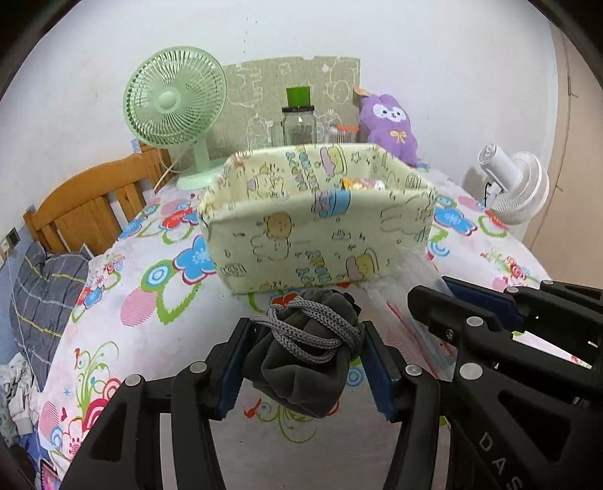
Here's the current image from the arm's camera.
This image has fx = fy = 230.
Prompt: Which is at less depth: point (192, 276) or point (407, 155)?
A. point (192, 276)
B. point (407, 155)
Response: A.

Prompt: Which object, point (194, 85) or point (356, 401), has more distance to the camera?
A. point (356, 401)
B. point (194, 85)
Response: B.

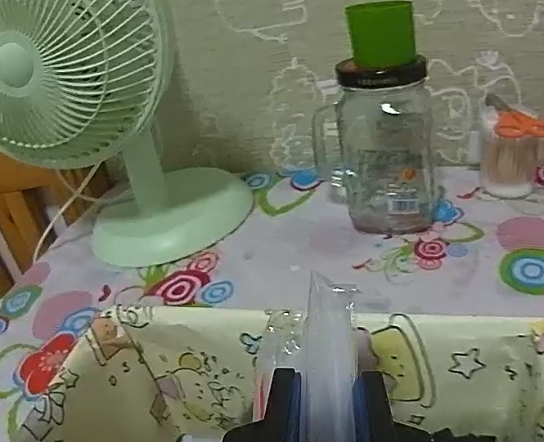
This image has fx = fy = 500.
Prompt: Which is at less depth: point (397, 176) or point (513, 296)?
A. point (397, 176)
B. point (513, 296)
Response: B.

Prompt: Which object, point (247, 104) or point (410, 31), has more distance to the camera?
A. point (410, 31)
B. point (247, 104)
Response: B.

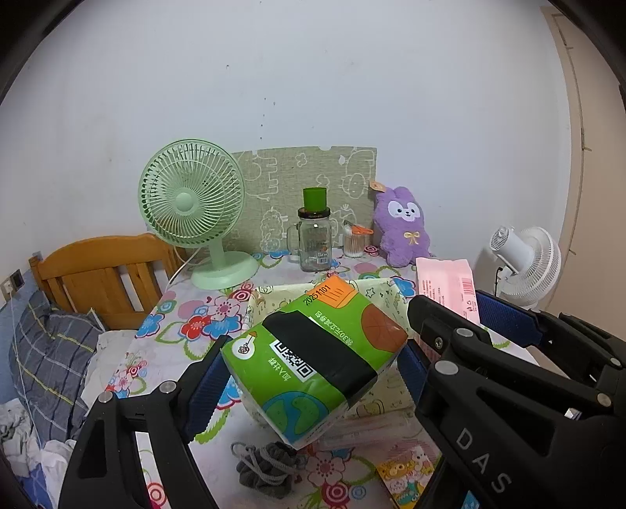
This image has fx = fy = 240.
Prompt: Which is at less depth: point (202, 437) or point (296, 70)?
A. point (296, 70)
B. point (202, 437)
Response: B.

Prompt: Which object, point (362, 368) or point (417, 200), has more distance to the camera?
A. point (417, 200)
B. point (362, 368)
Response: A.

